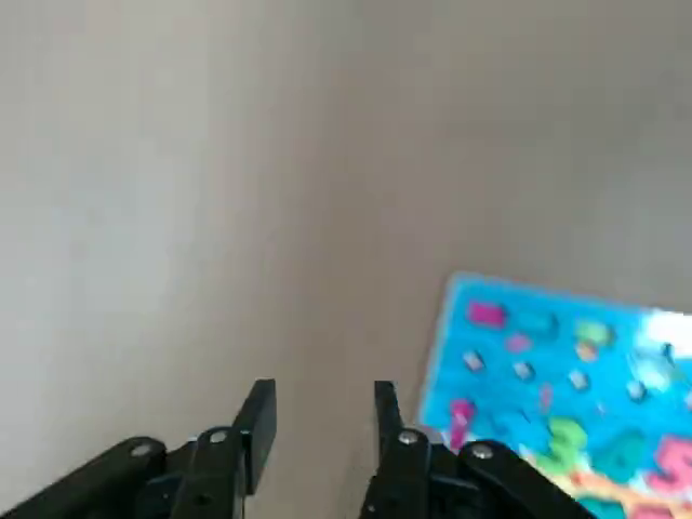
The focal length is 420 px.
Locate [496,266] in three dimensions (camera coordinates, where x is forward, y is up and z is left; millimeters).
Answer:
(258, -1, -92)

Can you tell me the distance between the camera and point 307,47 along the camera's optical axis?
0.774ft

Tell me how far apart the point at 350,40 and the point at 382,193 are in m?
0.087

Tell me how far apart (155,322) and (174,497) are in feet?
0.697

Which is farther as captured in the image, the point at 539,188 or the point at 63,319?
the point at 63,319

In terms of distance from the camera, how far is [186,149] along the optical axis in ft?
0.819

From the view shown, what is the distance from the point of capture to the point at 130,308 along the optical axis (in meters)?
0.271

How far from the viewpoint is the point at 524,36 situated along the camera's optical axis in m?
0.232

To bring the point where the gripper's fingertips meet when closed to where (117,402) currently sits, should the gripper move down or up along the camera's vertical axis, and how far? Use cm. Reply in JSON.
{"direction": "down", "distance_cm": 4.3}

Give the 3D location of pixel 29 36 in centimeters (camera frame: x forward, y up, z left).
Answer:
(23.9, 13.1, 18.2)

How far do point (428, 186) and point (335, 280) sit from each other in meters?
0.080

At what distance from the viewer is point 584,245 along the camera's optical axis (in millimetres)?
255

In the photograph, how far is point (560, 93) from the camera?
0.781 ft

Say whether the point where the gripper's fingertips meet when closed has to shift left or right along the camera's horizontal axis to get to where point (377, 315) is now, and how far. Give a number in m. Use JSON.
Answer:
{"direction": "right", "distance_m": 0.027}

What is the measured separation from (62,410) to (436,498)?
29.3 cm

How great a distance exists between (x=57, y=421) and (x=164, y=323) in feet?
0.361

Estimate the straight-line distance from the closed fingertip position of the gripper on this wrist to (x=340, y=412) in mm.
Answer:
135

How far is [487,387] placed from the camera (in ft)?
0.894

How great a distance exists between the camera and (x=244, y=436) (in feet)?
0.373

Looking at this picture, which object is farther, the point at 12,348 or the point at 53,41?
the point at 12,348

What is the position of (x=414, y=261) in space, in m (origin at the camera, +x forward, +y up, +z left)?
(0.259, 0.003, -0.041)

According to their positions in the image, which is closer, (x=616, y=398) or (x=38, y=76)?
(x=38, y=76)

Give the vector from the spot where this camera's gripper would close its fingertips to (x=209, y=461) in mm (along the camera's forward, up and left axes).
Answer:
(-59, 5, 24)

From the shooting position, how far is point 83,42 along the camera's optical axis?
23.9 cm

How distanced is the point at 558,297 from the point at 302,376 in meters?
0.172
